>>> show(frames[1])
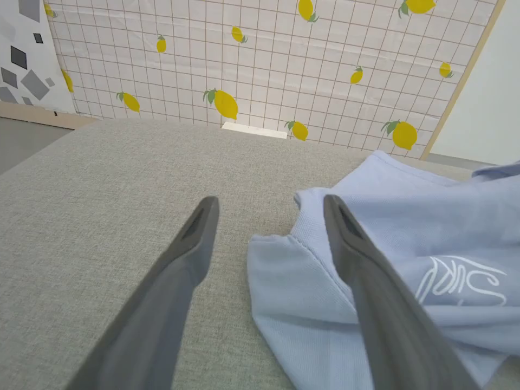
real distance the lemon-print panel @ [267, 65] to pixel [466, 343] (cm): 78.0
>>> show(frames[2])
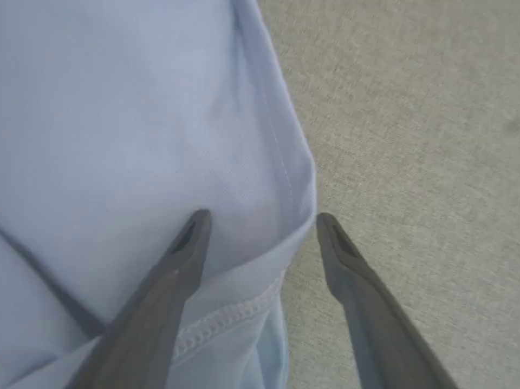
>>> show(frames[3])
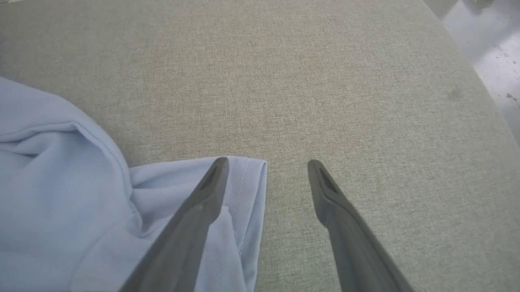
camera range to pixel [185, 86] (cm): 16.8
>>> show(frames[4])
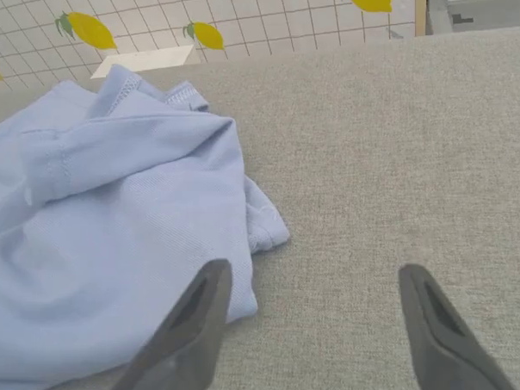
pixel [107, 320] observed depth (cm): 18.8
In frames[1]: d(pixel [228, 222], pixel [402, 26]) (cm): 75.3
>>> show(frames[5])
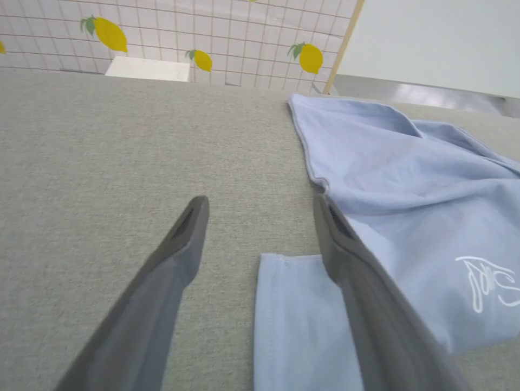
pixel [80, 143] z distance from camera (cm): 23.7
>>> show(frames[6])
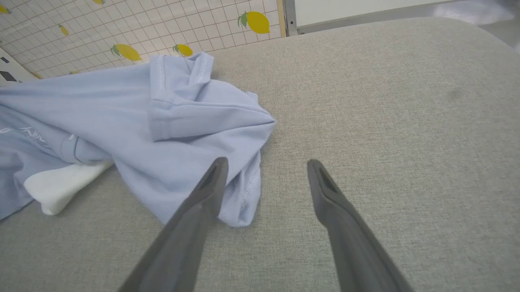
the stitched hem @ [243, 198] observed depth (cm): 16.7
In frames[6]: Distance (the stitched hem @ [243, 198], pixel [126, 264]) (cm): 12.2
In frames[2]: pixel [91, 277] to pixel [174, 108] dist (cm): 9.0
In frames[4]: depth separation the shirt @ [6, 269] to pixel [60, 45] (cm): 81.2
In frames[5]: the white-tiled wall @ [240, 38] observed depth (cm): 74.6
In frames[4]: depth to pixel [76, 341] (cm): 18.6
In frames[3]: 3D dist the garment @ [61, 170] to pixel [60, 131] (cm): 2.7
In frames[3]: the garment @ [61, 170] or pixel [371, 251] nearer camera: pixel [371, 251]
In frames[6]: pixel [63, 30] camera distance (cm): 78.4
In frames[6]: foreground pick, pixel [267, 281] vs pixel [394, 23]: pixel [267, 281]
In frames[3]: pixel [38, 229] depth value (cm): 10.8
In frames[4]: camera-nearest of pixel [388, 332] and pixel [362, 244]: pixel [388, 332]
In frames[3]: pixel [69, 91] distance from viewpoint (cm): 16.4
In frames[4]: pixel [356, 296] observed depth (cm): 19.7
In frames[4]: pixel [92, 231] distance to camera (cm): 21.4
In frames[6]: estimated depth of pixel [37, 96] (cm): 24.8
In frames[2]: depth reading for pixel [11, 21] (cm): 11.7
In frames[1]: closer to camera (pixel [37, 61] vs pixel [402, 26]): pixel [402, 26]
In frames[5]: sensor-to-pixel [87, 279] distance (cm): 16.9
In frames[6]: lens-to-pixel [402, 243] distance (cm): 14.3
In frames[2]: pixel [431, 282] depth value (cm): 14.4
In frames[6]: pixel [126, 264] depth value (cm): 17.2
